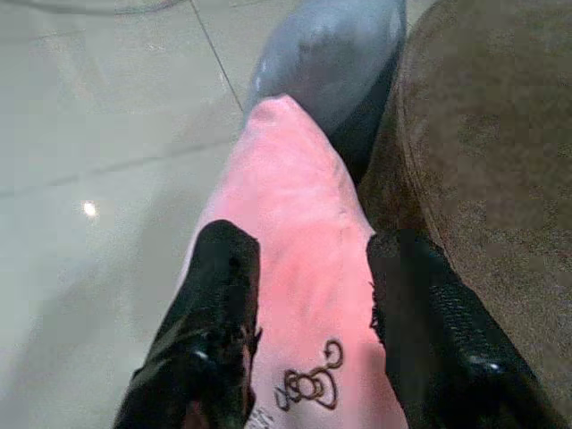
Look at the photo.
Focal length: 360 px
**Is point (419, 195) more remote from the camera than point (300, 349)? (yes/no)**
yes

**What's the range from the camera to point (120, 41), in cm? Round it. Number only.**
100

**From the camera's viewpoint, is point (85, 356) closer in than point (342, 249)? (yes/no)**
no

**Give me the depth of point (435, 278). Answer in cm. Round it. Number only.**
7

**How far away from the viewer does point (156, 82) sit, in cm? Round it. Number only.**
90

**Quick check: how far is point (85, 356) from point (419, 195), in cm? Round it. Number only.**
54

